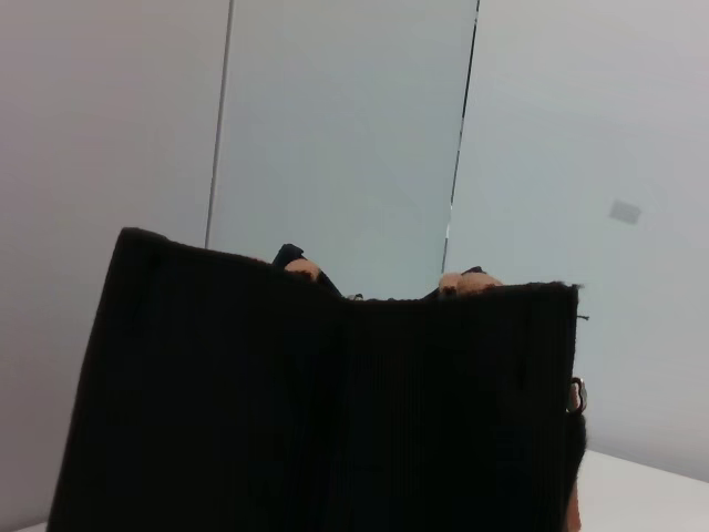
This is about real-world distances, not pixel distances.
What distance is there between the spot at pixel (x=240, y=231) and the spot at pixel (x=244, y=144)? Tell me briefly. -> Best guess: 7 centimeters.
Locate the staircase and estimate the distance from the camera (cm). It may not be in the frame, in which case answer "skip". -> skip
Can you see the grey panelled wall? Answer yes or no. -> Yes.
